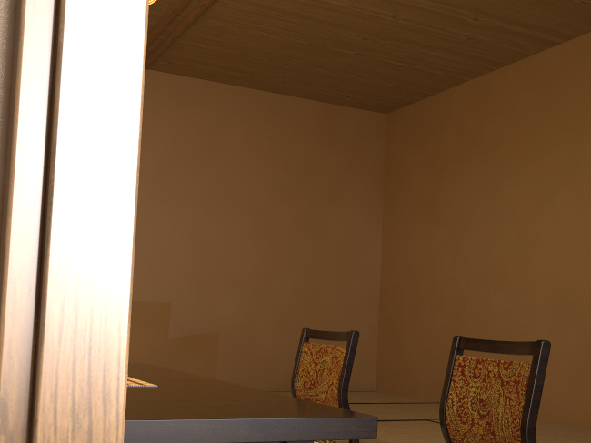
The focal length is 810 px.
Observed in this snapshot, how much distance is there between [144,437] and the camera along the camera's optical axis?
5.18 ft

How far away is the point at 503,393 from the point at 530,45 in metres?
3.64

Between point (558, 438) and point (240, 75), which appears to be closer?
point (558, 438)

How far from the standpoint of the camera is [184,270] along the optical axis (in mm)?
6408

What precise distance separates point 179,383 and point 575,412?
325 centimetres

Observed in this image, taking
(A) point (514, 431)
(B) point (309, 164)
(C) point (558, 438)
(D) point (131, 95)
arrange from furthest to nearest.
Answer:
(B) point (309, 164) → (C) point (558, 438) → (A) point (514, 431) → (D) point (131, 95)

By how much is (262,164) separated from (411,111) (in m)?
1.37

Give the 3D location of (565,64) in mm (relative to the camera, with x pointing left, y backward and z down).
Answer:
(-1783, -5343, -1034)

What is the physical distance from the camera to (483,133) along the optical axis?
6.06m

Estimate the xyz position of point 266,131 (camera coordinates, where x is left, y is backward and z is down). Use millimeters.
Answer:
(238, -6838, -750)

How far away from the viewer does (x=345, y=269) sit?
704cm

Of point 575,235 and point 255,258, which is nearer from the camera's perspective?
point 575,235

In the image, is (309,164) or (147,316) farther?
(309,164)

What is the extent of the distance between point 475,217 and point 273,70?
6.28 feet

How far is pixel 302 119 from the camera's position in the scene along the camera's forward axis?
699 cm

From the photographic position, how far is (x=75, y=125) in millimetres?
234

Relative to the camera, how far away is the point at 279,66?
20.4 ft

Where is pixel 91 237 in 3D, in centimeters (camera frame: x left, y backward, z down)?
(6, -23, 0)

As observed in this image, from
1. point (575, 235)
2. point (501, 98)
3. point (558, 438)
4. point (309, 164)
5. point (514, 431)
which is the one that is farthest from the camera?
point (309, 164)

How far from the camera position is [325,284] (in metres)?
6.94

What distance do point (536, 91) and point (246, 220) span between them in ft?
8.22

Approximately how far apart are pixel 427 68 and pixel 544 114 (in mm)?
997

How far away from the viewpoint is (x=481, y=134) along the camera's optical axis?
6.08m
